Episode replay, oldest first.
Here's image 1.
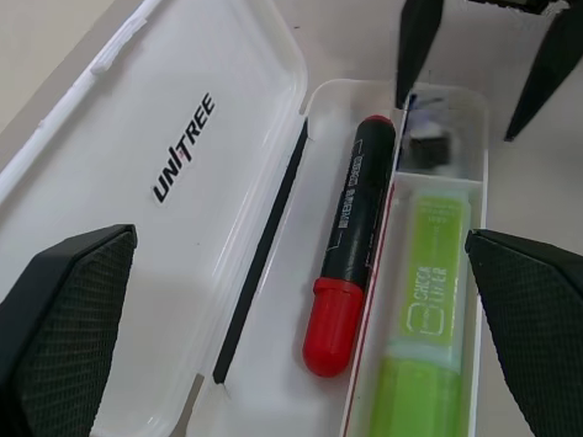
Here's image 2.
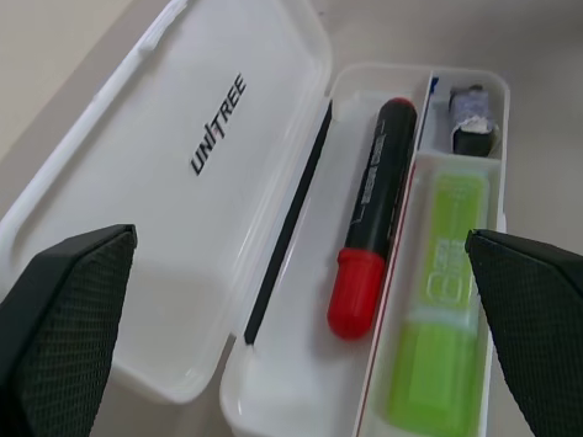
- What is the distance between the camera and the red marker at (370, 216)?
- 21.0 cm.
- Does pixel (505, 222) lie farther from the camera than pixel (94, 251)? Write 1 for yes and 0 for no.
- 1
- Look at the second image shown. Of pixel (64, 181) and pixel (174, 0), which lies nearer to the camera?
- Pixel (64, 181).
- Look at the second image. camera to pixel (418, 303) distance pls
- 18.6 cm.
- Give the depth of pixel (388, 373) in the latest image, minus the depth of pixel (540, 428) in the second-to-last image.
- 9.8 cm.
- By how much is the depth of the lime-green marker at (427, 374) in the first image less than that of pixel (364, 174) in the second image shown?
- 6.6 cm.
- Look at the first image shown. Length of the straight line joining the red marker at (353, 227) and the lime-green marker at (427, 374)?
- 6.5 cm.
